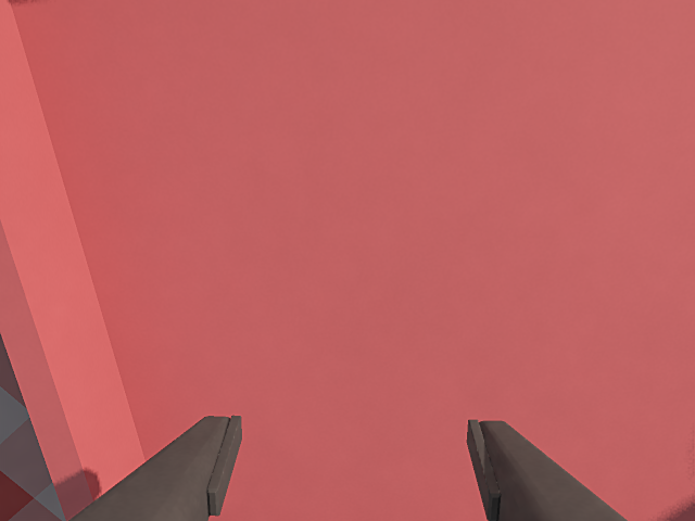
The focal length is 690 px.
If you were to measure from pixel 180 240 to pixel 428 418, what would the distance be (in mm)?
70

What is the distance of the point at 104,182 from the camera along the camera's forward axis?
147mm

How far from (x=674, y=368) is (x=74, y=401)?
0.428 ft

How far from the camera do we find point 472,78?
137 millimetres

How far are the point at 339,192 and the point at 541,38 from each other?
0.050 m

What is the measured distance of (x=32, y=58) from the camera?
0.456 feet

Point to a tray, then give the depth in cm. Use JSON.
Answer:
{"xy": [353, 244], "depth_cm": 14.9}

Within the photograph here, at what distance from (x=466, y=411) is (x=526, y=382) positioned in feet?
0.051

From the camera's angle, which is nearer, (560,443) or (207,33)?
(207,33)

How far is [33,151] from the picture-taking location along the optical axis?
137 millimetres

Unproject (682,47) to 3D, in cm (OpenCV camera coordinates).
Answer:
(6.5, -4.1, 13.4)

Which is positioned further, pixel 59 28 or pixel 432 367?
pixel 432 367

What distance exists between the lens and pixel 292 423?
6.49 inches

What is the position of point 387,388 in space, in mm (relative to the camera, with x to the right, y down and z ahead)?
(9, 30, 161)

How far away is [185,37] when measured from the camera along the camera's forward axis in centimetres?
13.6

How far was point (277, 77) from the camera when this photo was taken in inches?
5.45

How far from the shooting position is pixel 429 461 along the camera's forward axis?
0.167 m
